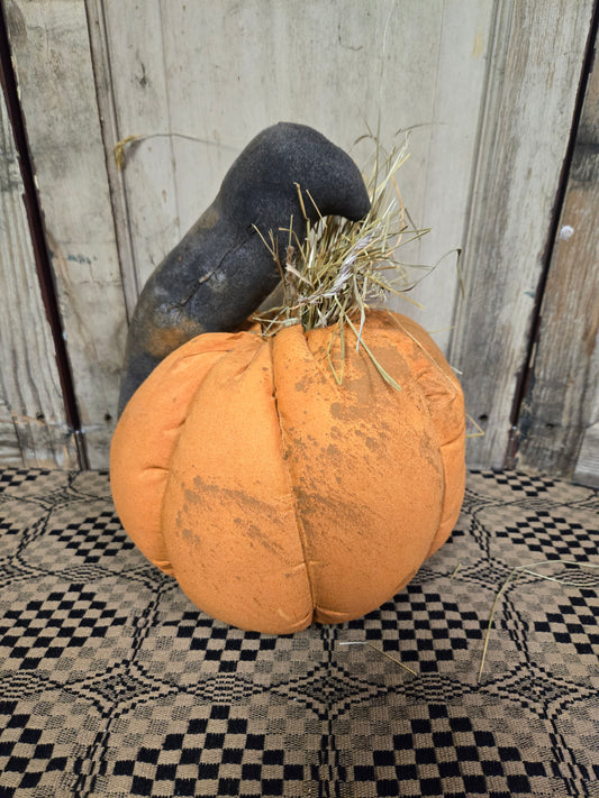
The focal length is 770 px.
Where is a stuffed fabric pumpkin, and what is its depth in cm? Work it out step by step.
Location: (292, 469)
Edge pixels: (117, 506), (464, 432)
Apparent size = √((464 - 117)² + (506 - 432)²) = 355 px
Actual size ≈ 22.0 cm
Distance = focal length · actual size / apparent size = 770 · 22.0 / 355 = 47.7 cm
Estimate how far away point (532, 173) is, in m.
0.617
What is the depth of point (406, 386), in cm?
48.9
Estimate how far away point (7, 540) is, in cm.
62.7
